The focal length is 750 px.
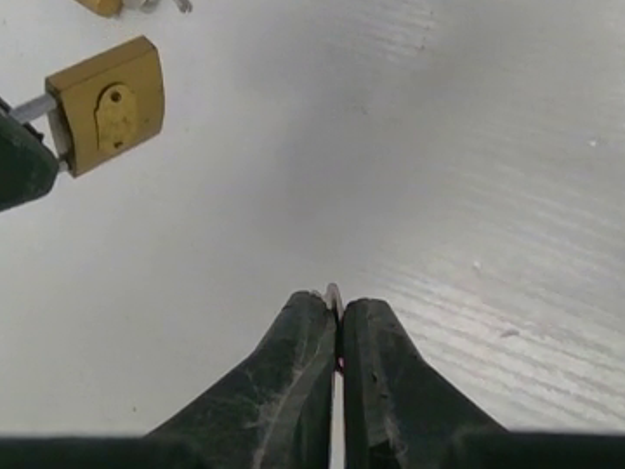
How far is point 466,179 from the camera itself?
0.794 ft

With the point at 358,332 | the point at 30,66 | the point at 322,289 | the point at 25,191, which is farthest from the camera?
the point at 30,66

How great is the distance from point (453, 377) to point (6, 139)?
0.156m

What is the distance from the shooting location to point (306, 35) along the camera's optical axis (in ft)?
0.878

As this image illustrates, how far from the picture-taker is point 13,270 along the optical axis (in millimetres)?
364

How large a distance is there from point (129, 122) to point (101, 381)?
159mm

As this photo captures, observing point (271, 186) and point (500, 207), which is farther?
point (271, 186)

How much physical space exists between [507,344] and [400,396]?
158 mm

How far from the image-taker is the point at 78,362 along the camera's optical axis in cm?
34.6

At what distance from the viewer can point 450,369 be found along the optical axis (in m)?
0.251

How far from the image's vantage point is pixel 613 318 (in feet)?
0.728

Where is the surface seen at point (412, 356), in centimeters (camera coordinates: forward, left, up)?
(10.7, -1.4, -1.7)

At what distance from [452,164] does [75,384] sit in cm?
20.7

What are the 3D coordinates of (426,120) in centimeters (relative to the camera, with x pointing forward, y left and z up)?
(24.7, -3.8, 3.8)

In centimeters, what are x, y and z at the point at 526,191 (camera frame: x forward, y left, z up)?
(23.2, -6.8, 1.3)

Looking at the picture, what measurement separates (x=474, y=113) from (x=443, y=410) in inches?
6.57

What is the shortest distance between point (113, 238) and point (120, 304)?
29mm

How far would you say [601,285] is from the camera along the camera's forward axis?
8.77 inches

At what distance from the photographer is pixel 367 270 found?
0.867ft

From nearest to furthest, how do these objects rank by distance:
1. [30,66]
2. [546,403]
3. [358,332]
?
[358,332] < [546,403] < [30,66]

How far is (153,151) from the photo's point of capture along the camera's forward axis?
1.019 feet

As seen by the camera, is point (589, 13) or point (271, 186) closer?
point (589, 13)
